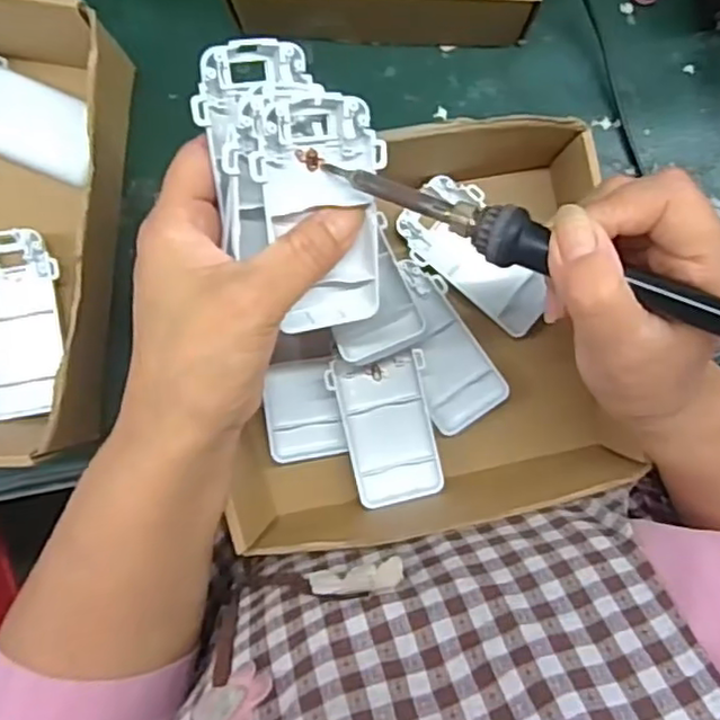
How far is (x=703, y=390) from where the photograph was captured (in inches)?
11.22

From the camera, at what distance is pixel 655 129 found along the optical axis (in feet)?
1.309

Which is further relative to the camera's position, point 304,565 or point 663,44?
point 663,44

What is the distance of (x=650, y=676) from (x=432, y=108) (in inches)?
12.20

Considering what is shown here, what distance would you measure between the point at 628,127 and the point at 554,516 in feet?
0.760

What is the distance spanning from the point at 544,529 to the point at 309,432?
0.138m

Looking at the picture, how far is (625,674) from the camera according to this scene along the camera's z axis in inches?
9.74

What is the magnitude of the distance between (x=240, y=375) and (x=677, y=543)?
0.629 ft

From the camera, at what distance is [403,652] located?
0.278 metres

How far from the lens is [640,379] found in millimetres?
255

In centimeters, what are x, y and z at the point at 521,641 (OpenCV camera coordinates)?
(6.3, 10.6, 26.7)

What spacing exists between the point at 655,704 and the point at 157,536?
199 mm

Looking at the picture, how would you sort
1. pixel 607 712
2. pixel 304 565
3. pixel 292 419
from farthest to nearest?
pixel 292 419 → pixel 304 565 → pixel 607 712

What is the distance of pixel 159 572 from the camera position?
316 mm

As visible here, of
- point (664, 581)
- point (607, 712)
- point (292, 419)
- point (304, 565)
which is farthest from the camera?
point (292, 419)

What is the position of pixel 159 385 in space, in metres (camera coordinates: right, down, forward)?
(-0.072, 0.009, 0.282)

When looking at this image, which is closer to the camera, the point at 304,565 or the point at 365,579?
the point at 365,579

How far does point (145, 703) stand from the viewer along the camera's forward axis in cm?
34.8

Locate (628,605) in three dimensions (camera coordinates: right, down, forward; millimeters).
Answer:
(107, 96, 270)

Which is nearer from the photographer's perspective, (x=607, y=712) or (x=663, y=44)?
(x=607, y=712)

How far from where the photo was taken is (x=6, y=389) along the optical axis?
0.403 meters

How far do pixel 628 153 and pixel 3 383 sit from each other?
14.46 inches

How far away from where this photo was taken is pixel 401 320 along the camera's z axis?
363mm
